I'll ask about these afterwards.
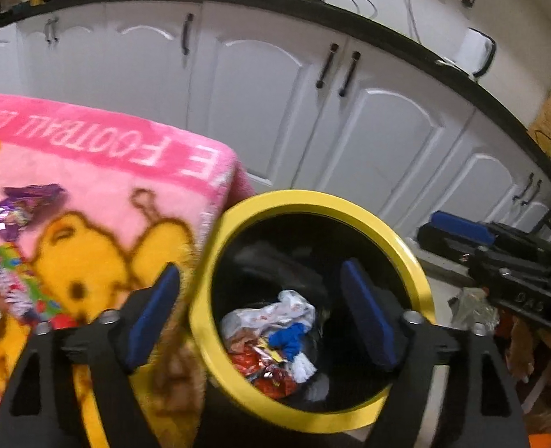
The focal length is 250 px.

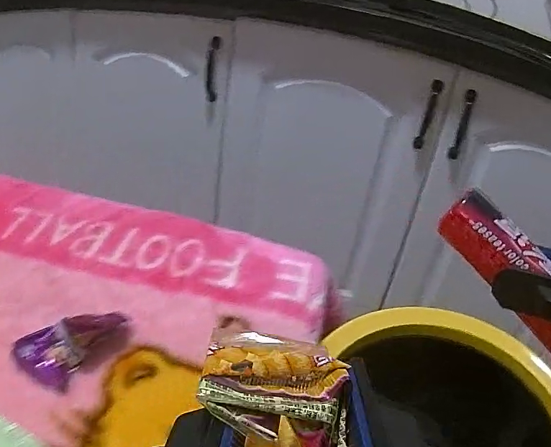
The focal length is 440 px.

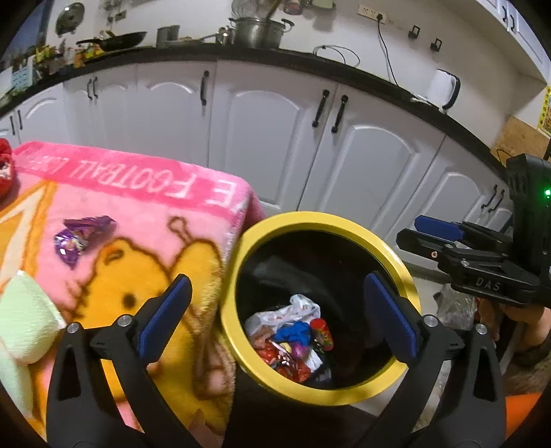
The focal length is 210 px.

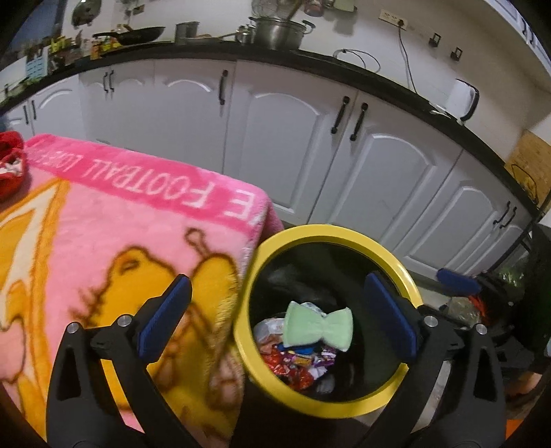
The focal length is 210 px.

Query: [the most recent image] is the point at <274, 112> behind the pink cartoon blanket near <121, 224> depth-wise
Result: yes
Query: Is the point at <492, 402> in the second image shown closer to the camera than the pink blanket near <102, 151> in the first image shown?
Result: no
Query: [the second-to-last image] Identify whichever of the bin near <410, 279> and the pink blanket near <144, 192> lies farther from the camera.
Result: bin
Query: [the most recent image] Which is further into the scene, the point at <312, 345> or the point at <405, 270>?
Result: point at <312, 345>
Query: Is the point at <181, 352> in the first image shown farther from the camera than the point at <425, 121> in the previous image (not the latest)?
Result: no
